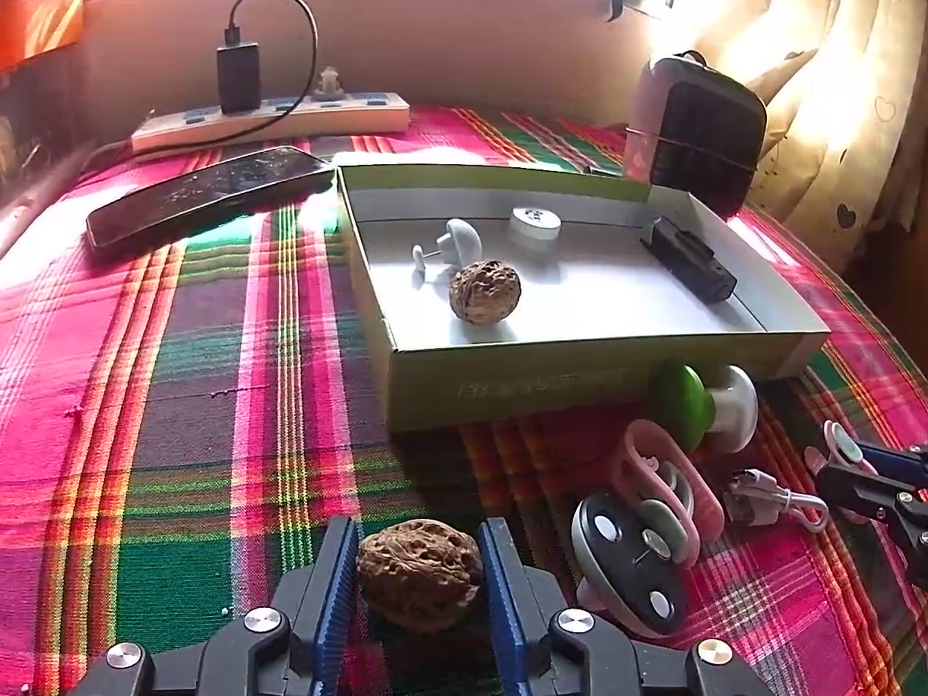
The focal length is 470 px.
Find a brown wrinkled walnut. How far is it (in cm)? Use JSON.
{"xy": [418, 570], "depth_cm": 9.6}
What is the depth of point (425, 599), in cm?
9.7
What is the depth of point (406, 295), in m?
0.198
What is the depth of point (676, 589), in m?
0.108
